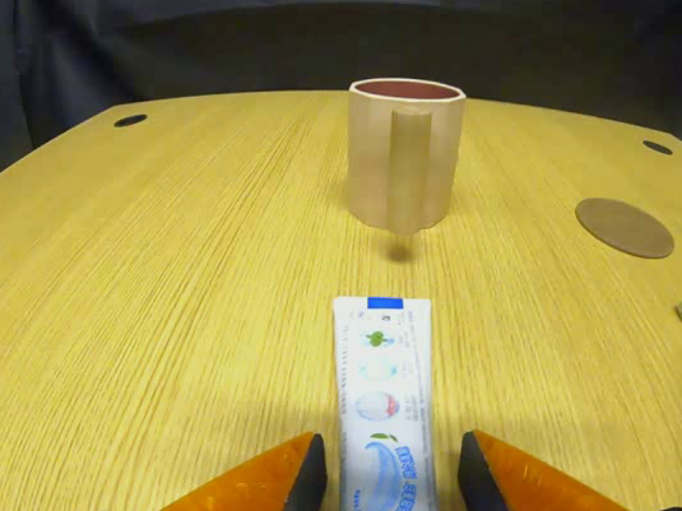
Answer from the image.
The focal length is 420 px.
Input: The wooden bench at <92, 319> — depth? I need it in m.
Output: About 0.199 metres
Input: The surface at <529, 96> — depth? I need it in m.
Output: About 0.557 metres
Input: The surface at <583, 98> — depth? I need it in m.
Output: About 0.545 metres
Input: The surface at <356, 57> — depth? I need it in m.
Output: About 0.564 metres
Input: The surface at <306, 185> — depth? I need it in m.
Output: About 0.317 metres
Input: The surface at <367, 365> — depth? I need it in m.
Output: About 0.167 metres
